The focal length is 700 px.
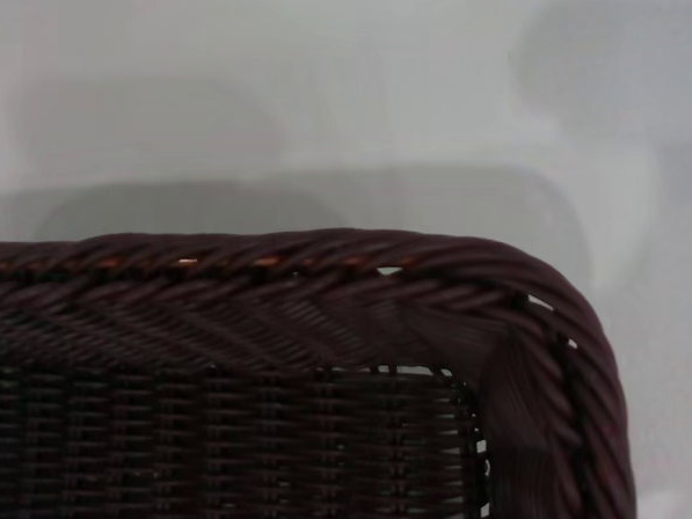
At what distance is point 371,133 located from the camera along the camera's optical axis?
29.8cm

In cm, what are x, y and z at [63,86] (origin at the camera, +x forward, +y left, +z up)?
(31.0, 12.2, 7.5)

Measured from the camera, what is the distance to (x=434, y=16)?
303 mm

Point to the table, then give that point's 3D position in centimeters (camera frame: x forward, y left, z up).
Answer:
[275,86], at (30.4, 3.0, 7.5)

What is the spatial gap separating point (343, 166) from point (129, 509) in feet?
0.514

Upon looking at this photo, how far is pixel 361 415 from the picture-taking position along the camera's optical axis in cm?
26.2

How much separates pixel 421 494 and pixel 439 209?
0.113 meters

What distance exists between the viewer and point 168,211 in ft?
0.984

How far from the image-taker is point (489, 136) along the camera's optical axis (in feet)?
0.966

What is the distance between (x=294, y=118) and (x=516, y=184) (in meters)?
0.098

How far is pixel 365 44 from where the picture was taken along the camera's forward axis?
0.995 ft

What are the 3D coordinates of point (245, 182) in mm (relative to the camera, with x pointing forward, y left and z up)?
(299, 43, 33)

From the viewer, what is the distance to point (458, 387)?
10.29 inches

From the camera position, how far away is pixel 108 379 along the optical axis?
0.869 feet
